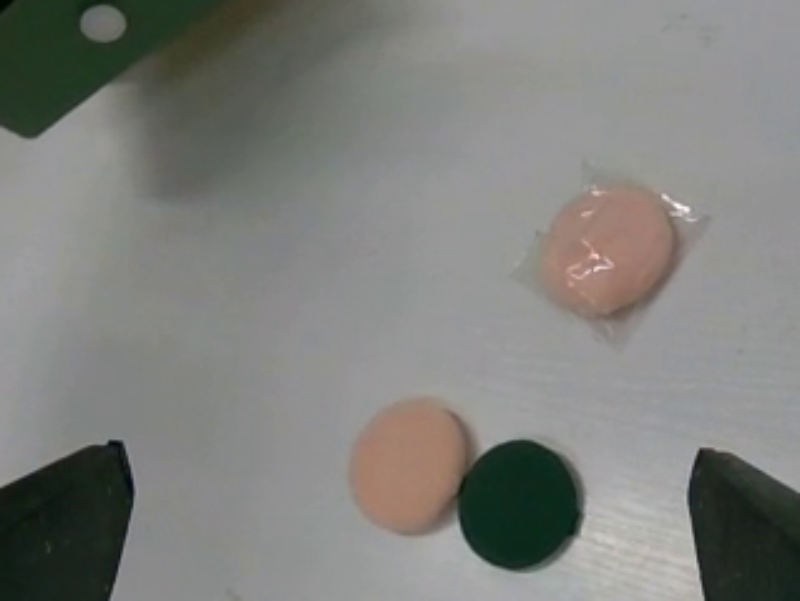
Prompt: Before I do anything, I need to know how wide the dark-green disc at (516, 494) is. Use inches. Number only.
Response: 2.0

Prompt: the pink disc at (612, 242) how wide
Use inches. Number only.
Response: 2.4

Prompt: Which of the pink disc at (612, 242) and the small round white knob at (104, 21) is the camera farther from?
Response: small round white knob

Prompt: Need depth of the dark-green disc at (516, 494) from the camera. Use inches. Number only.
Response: 15.9

